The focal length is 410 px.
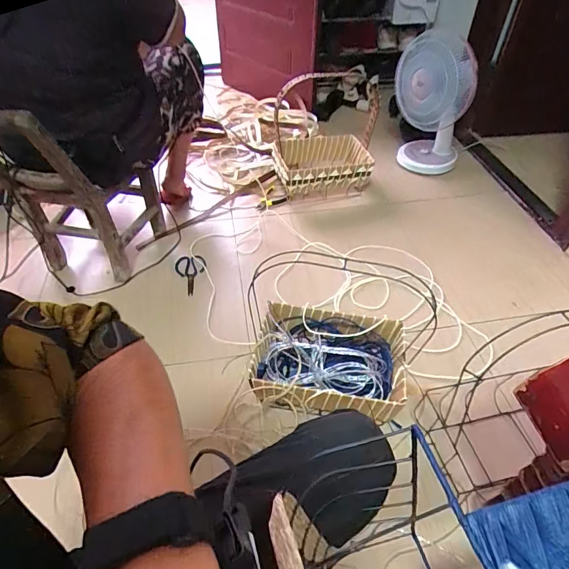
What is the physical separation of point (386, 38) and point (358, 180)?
1305 millimetres

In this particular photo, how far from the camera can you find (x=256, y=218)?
147.8 cm

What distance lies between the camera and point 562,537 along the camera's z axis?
0.870 feet

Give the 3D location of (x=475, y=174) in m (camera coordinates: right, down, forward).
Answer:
(0.775, -0.448, 1.671)

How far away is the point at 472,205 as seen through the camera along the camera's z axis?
1597mm

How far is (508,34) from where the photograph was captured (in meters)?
1.831

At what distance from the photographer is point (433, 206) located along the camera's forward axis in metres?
1.619

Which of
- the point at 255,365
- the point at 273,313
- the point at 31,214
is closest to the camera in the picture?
the point at 255,365

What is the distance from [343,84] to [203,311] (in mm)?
1401

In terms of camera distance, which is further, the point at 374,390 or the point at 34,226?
the point at 34,226

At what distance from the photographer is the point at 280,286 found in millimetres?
1439

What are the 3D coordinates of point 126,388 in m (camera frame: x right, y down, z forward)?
(-0.103, 0.068, 0.267)

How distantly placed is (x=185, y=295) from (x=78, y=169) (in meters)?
0.470

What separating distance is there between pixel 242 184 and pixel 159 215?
401mm

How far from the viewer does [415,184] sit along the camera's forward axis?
5.518ft

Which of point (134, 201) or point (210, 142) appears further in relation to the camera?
point (210, 142)

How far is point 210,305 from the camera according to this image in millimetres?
1236

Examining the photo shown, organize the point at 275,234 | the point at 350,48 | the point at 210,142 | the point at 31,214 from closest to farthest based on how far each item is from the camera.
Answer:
1. the point at 31,214
2. the point at 275,234
3. the point at 210,142
4. the point at 350,48

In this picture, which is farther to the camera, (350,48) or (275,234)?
(350,48)

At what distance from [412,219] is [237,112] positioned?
1005mm

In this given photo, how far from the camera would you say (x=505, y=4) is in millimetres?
1767

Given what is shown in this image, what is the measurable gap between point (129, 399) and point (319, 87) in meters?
2.007

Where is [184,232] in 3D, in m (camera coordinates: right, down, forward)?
(-0.350, -0.182, 1.442)
